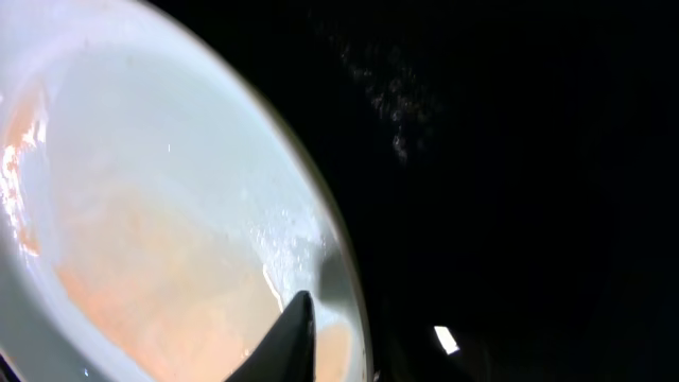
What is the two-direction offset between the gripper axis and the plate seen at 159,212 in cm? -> left: 6.4; up: 1.2
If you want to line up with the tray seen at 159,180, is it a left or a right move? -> left
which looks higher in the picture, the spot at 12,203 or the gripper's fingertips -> The spot at 12,203
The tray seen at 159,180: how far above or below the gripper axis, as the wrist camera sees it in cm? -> up: 2.4
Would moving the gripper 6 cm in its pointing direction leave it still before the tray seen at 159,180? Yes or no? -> No
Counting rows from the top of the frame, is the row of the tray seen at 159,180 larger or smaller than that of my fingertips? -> Smaller
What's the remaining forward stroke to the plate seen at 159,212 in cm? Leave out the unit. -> 3.7
